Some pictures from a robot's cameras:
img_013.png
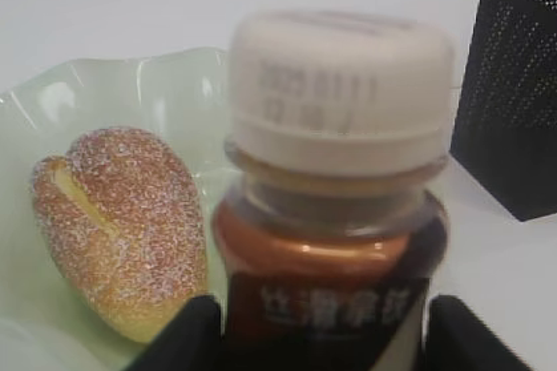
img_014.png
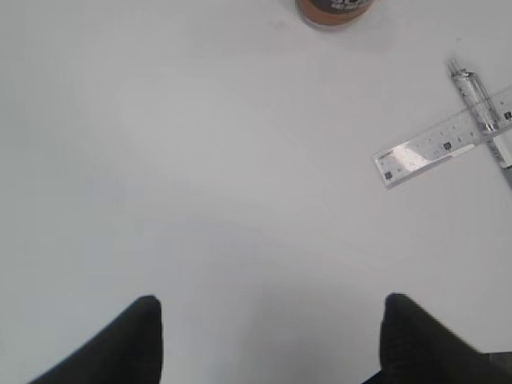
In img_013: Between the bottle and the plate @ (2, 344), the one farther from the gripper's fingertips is the plate.
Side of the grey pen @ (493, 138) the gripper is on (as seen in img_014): left
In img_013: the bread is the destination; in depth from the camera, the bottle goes farther
